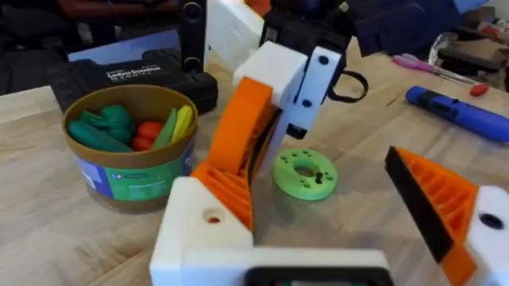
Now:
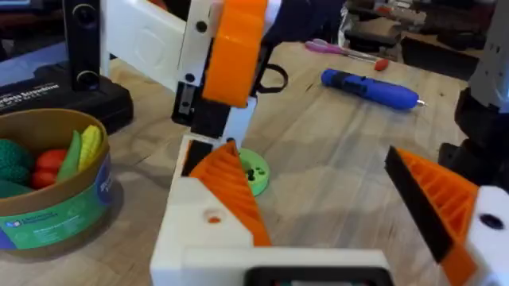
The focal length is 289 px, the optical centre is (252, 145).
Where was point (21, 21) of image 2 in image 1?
[133, 11]
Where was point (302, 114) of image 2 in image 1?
[379, 128]
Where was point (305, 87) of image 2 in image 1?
[386, 102]
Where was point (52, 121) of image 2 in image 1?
[154, 97]
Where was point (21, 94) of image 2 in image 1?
[131, 72]
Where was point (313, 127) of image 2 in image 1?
[390, 143]
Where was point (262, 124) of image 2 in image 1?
[336, 131]
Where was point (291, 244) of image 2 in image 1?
hidden
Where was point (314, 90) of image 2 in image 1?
[396, 107]
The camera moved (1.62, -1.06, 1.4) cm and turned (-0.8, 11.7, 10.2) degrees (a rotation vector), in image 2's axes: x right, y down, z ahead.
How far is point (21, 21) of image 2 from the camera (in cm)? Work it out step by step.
Same point in image 1: (133, 11)
Lens distortion: small
Corrected for the turn = (133, 11) rotated by (0.8, -11.7, -10.2) degrees = (29, 21)
Shift in x = 29 - 21 = 8 px, too small to triangulate
Estimated depth: about 113.2 cm
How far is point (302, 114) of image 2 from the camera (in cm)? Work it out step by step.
Same point in image 1: (379, 128)
Lens distortion: small
Corrected for the turn = (379, 128) rotated by (0.8, -11.7, -10.2) degrees = (309, 109)
Shift in x = 309 - 302 = 7 px, too small to triangulate
Estimated depth: about 56.1 cm
